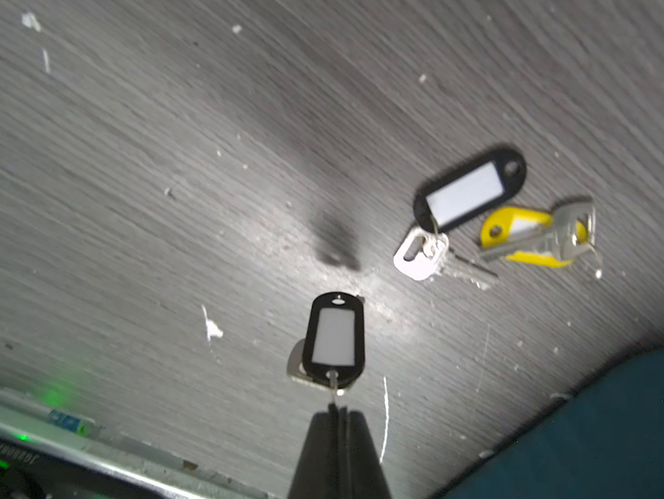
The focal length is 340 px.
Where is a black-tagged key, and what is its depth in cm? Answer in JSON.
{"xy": [484, 182], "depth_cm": 14.0}
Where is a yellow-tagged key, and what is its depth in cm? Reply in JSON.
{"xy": [511, 221], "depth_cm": 14.9}
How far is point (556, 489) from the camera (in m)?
0.171
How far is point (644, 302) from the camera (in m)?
0.170
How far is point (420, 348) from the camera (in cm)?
18.0
